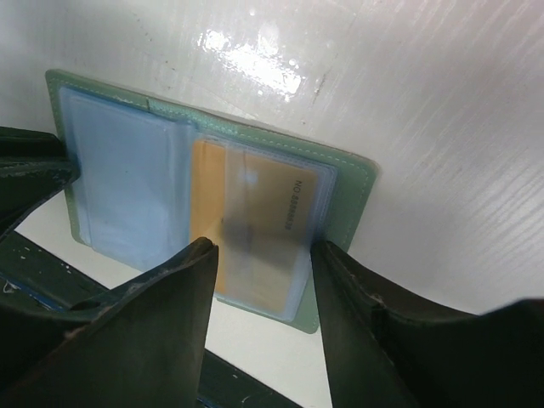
viewer distance to the point at (103, 347)	5.0 cm
distance the point at (455, 108) to the point at (483, 231)	5.0 cm
the point at (455, 108) camera depth	11.0 cm
measured depth of the point at (229, 42)	12.4 cm
d(the point at (229, 42), the point at (354, 120))	5.4 cm
